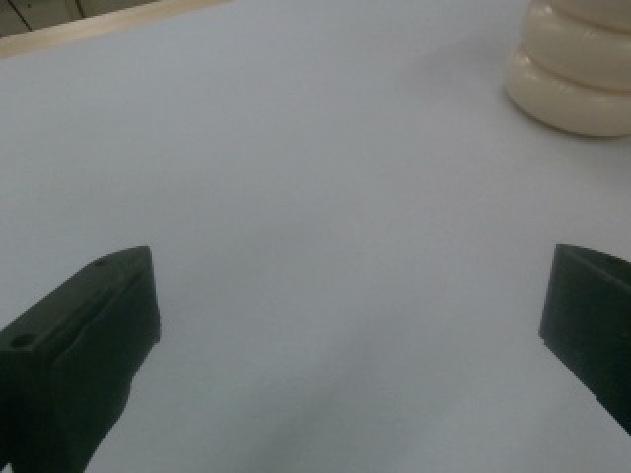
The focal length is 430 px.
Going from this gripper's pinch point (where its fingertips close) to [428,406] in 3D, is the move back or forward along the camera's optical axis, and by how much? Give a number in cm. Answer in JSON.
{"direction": "forward", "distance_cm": 4.7}

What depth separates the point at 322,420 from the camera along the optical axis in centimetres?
15.7

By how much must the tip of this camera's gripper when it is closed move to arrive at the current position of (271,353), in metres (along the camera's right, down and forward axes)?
(-0.026, 0.040, 0.060)

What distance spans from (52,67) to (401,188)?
283 mm

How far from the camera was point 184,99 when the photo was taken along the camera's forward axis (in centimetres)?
29.7

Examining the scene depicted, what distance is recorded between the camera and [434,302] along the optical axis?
191 mm

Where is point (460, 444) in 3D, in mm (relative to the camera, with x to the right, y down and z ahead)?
(51, 74, 152)

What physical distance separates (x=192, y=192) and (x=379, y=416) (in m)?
0.151

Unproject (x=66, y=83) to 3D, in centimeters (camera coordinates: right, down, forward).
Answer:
(-18.3, -11.2, 30.8)

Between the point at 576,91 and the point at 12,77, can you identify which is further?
the point at 12,77

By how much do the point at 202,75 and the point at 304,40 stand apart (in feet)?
0.320

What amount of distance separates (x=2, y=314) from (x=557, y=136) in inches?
12.64

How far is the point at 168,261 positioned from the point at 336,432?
0.110 m

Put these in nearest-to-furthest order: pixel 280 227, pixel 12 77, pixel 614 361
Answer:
pixel 614 361
pixel 280 227
pixel 12 77

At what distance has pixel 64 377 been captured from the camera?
61 millimetres

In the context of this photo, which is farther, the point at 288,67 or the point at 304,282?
the point at 288,67

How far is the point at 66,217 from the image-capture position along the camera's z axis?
22.1 cm

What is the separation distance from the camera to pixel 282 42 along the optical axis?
358 millimetres

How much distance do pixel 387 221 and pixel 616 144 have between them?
0.167 m

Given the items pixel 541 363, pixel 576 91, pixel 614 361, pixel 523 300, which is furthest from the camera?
pixel 576 91

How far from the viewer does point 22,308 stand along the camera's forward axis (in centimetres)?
18.4

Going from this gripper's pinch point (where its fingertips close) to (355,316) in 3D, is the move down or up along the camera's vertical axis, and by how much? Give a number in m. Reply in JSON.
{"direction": "down", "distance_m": 0.027}

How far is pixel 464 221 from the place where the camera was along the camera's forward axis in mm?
225

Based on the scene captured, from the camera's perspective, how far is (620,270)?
0.261ft

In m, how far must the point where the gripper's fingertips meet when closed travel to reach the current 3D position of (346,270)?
0.089

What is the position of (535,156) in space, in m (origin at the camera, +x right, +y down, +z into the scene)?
(0.133, -0.048, 0.261)

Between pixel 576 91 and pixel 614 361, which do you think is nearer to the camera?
pixel 614 361
